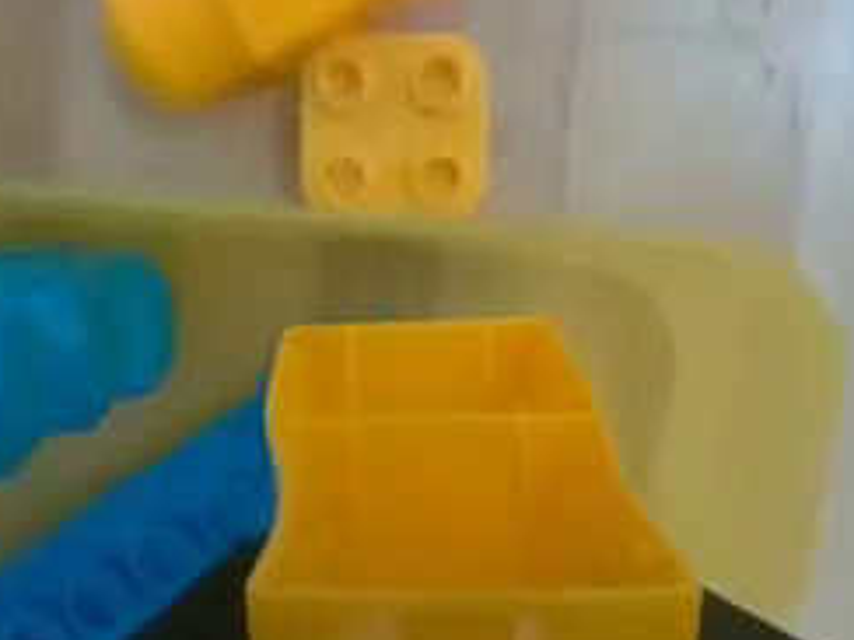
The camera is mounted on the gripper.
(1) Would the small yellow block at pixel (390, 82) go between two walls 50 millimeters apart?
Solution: Yes
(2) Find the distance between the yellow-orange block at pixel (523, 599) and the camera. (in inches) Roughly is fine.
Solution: Approx. 3 inches
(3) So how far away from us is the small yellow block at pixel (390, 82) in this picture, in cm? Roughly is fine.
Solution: Approx. 19 centimeters
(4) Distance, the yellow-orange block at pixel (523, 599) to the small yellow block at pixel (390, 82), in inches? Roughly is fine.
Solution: Approx. 5 inches
